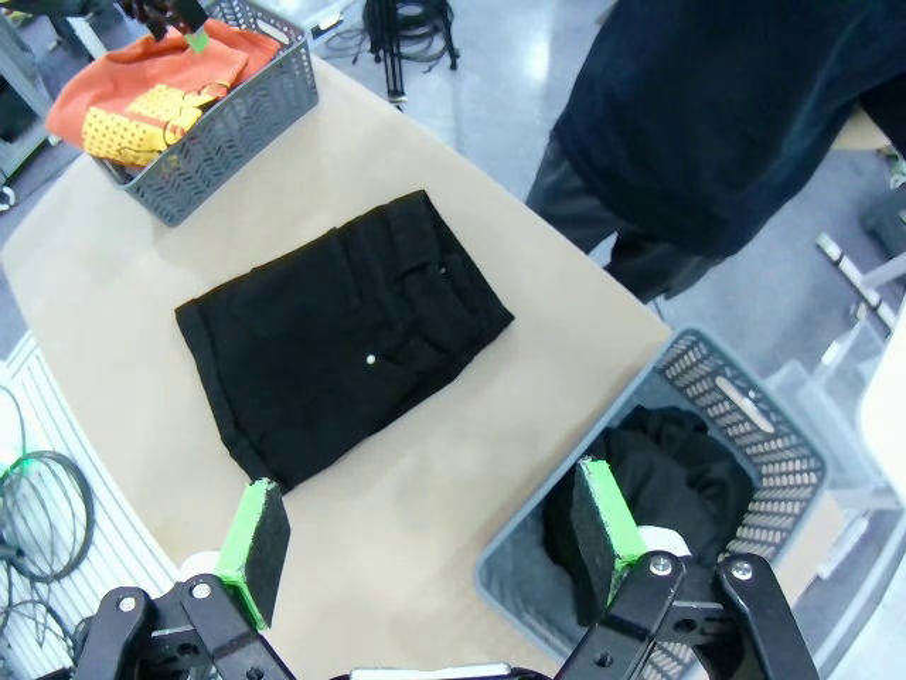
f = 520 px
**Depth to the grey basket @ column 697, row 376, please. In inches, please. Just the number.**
19.2

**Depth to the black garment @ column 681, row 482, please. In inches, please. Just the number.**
15.8

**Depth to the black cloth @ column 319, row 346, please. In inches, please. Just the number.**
20.7

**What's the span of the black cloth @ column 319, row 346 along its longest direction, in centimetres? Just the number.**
32.6

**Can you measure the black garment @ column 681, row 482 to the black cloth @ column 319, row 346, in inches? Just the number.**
14.8

